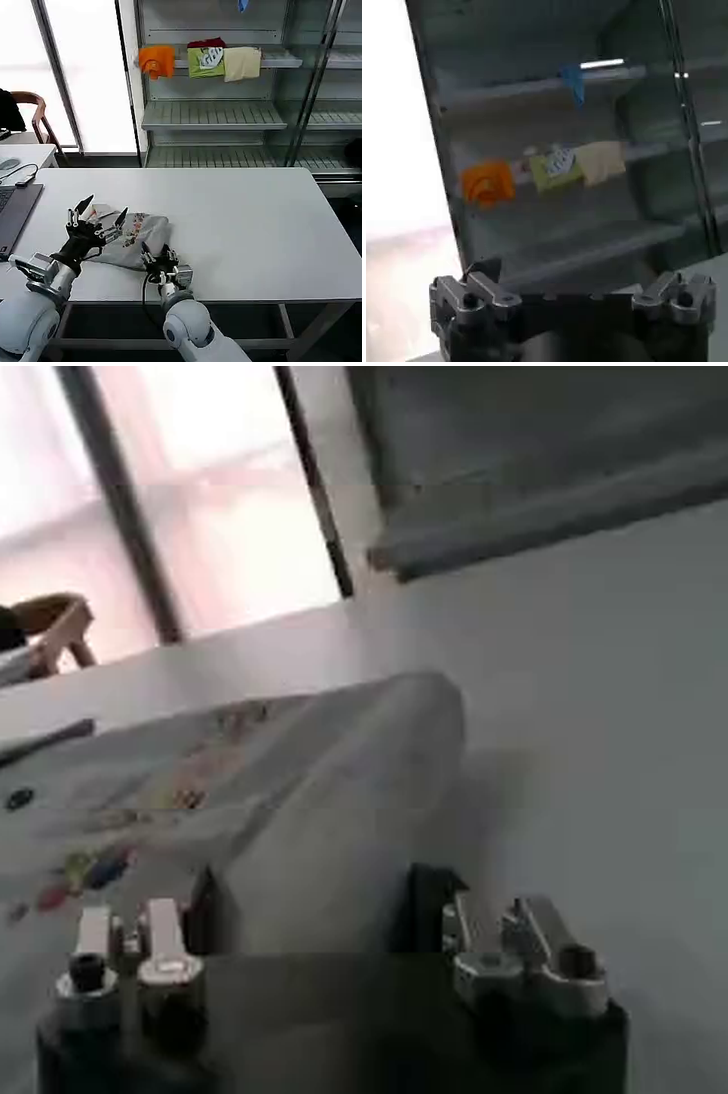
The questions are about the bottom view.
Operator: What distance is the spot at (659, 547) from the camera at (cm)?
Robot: That's 48.0 cm.
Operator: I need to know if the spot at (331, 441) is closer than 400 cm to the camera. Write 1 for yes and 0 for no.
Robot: 1
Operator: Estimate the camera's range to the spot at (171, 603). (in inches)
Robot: Depth: 73.7 in.
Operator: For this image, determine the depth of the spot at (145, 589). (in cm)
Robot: It's 186.5 cm away.
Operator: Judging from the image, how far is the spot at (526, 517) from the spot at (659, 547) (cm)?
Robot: Around 59.8 cm, point to point.
